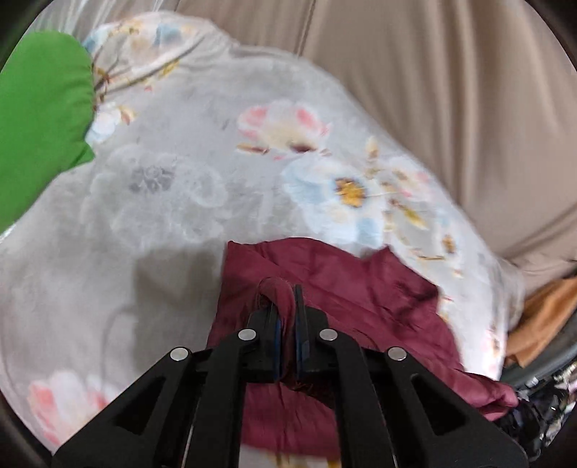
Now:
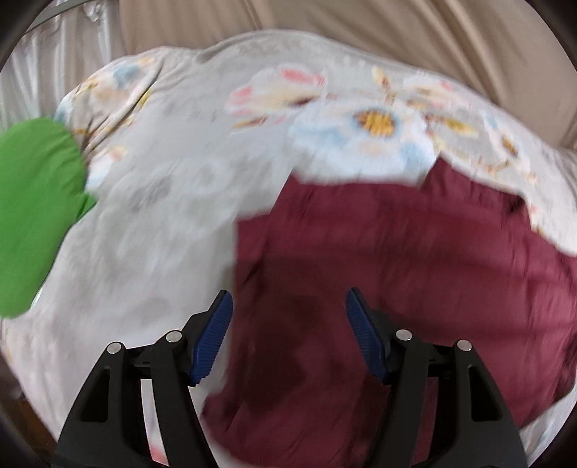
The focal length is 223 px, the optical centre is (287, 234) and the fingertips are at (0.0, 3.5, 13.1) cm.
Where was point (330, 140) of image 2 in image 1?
[310, 194]
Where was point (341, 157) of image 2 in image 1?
[313, 213]
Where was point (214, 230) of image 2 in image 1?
[204, 243]
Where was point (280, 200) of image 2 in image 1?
[261, 236]
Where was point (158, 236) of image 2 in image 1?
[154, 227]
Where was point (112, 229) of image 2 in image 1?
[107, 197]
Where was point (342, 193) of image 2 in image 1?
[304, 245]
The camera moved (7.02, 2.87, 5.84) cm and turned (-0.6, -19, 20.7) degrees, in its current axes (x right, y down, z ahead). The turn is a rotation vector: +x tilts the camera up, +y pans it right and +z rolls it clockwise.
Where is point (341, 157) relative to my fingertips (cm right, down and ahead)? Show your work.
Same point in image 1: (313, 213)
Lens distortion: too large to triangulate
Estimated depth ≈ 26.8 cm
Right of the camera ≈ 6.9 cm
Down from the camera ≈ -9.9 cm
Offset = (right, down, depth) - fingertips = (6.9, -9.9, 26.8) - (0.0, 3.5, 13.1) = (6.9, -13.4, 13.7) cm
Would the fingertips close on that exact spot? no
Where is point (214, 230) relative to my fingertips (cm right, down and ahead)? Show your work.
Same point in image 1: (204, 243)
Lens distortion: small
With the camera's turn undone = (204, 243) rotated by (0.6, 19, -20.7) degrees = (287, 254)
Shift in x = 287 - 214 = 73 px
Pixels from centre = 287 - 287 = 0 px
Depth = (focal length * move right - pixels from centre * move ahead) / shift = (223 * 7.02 - 0 * 5.84) / 73 = (1565.46 - 0) / 73 = 1565.46 / 73 = 21.4 cm
Right of the camera ≈ -7.3 cm
Down from the camera ≈ -0.4 cm
Offset = (right, down, depth) - fingertips = (-7.3, -0.4, 21.4) - (0.0, 3.5, 13.1) = (-7.3, -3.9, 8.3) cm
Would the fingertips close on that exact spot? no
